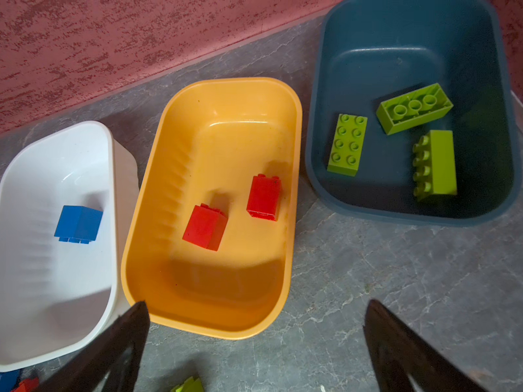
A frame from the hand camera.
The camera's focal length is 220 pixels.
1. Would nudging the red block near column 203, row 233 a little to the left in the camera's view make the gap between the red block near column 203, row 233 and the gripper smaller or larger?
larger
2. If this shot were printed on clear film and looked at from the front, would the red block near column 203, row 233 appear on the left or right of the lime brick near column 347, row 144?
left
3. If this image were split down the middle into two tiles, which tile would lack the white tub near column 53, row 296, right or left?
right
4. In pixel coordinates where y counts downward from the top row, which of the red block near column 203, row 233 or the lime brick near column 347, row 144 has the larger y value?
the red block
5. If the camera pans left, will the white tub near column 53, row 296 drift toward the middle of the frame?
yes
